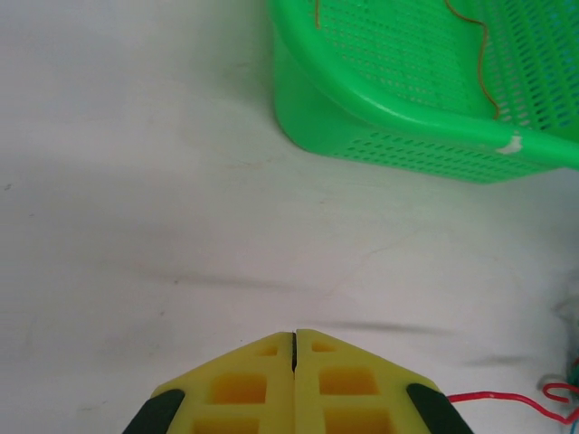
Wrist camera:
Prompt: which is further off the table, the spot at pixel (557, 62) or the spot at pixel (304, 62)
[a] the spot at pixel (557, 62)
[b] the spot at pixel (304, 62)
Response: b

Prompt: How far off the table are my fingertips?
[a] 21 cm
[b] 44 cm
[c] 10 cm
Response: c

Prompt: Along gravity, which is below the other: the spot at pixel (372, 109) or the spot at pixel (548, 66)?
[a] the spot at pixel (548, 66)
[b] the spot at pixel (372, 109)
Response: a

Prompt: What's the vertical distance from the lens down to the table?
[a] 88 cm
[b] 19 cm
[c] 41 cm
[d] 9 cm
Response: b

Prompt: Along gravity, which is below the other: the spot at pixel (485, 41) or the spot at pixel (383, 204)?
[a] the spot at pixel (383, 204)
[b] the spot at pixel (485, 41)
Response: a

